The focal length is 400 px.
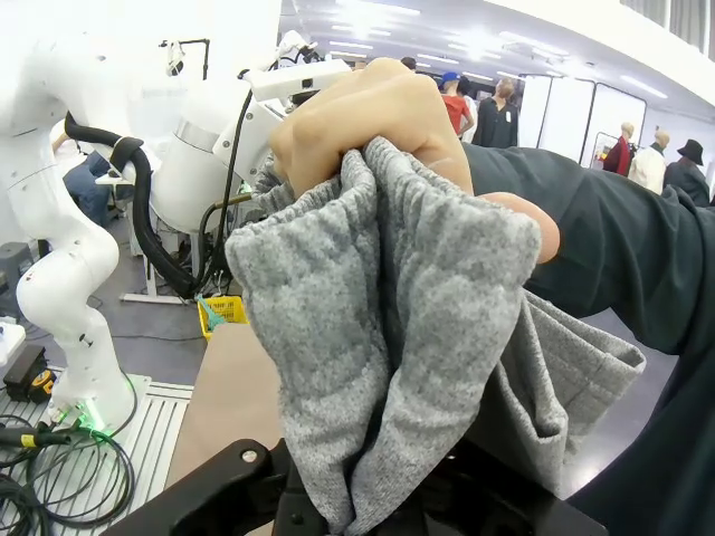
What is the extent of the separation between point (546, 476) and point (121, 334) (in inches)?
99.20

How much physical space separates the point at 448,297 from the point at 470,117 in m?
4.199

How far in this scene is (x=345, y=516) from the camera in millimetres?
82

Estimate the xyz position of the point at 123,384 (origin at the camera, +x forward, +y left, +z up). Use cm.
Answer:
(72.6, 48.8, -22.0)

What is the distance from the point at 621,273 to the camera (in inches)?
11.93

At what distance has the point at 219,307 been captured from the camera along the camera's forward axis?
7.039ft

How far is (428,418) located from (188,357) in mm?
2240

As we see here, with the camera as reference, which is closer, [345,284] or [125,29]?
[345,284]

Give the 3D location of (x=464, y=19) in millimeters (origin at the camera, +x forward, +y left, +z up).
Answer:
(4189, -1319, 3226)

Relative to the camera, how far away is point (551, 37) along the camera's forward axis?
12.475 feet

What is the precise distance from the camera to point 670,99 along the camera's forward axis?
3973mm

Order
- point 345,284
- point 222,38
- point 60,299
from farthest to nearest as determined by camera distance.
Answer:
point 222,38, point 60,299, point 345,284

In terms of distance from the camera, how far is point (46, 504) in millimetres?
491

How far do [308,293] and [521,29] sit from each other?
524.7cm

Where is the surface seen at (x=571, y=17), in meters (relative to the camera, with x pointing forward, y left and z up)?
(3.082, -2.167, 2.660)

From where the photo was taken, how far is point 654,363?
232.7cm

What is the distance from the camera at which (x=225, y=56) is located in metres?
3.180

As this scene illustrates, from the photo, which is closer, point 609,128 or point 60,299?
point 60,299

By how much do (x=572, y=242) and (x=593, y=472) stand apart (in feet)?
5.940

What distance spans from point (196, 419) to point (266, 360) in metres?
0.205

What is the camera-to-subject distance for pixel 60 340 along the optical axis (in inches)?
22.51

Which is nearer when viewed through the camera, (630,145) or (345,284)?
(345,284)

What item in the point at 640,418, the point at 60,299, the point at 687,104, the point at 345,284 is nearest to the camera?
the point at 345,284
